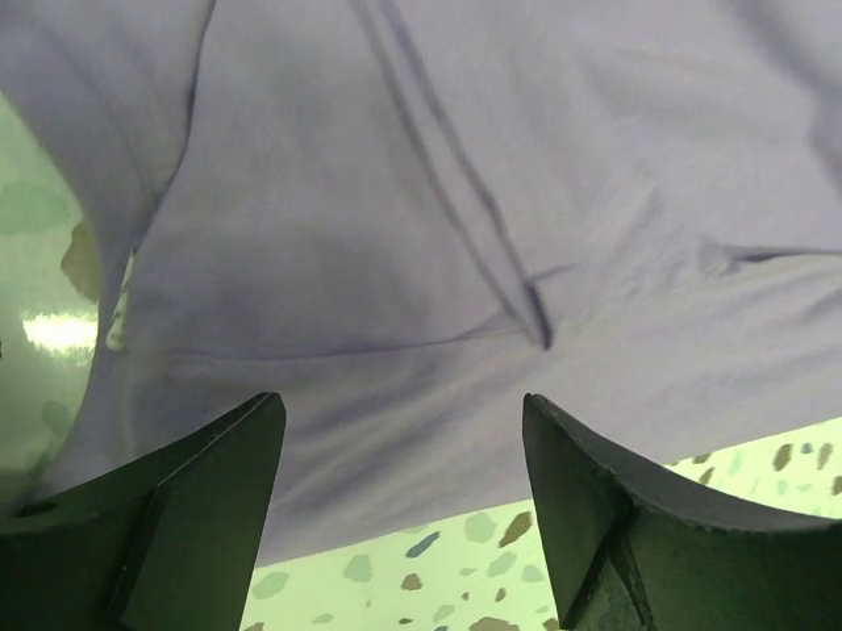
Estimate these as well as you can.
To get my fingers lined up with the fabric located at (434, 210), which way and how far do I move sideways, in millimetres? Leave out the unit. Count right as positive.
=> 10
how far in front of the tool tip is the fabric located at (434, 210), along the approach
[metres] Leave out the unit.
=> 0.057
